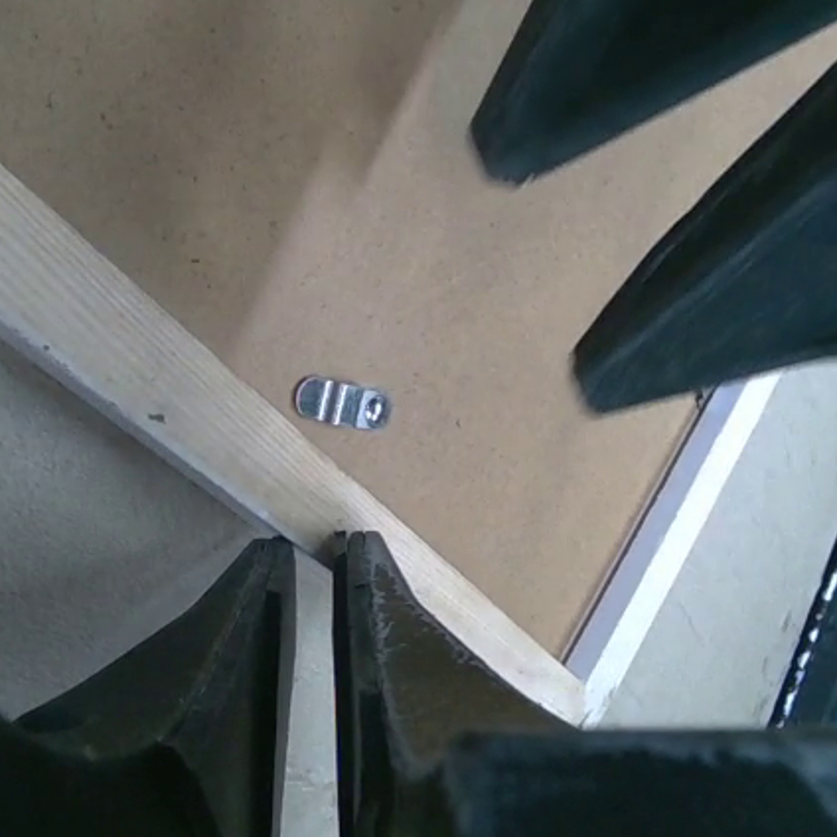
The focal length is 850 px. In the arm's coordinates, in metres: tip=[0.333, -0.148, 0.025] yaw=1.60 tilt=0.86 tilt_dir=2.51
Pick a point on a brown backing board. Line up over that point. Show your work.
Brown backing board: at (218, 81)
Going straight down, the gripper lands at: (269, 528)
Gap right in the picture ~ -0.015 m
Gap up in the picture ~ 0.077 m
Picture right, in the arm's axes = (cos(yaw), sin(yaw)) = (cos(1.60), sin(1.60)) = (-0.029, 1.000)
Picture up, in the arm's axes = (-sin(yaw), cos(yaw)) = (-1.000, -0.029)
Move = gap right * picture right + gap up * picture up = -0.015 * (-0.029, 1.000) + 0.077 * (-1.000, -0.029) = (-0.077, -0.017) m
Target = tip + move = (0.333, -0.148) + (-0.077, -0.017) = (0.256, -0.165) m
Distance to move = sqrt((-0.077)**2 + (-0.017)**2) = 0.079 m
Already lined up (within 0.02 m)? 0.079 >= 0.02, so no
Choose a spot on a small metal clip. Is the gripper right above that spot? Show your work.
Small metal clip: at (340, 403)
Going straight down, the gripper lands at: (269, 528)
Gap right in the picture ~ 0.011 m
Gap up in the picture ~ 0.025 m
Picture right, in the arm's axes = (cos(yaw), sin(yaw)) = (cos(1.60), sin(1.60)) = (-0.029, 1.000)
Picture up, in the arm's axes = (-sin(yaw), cos(yaw)) = (-1.000, -0.029)
Move = gap right * picture right + gap up * picture up = 0.011 * (-0.029, 1.000) + 0.025 * (-1.000, -0.029) = (-0.025, 0.010) m
Target = tip + move = (0.333, -0.148) + (-0.025, 0.010) = (0.308, -0.138) m
Distance to move = sqrt((-0.025)**2 + 0.010**2) = 0.027 m
Lined up (within 0.02 m)? 0.027 >= 0.02, so no
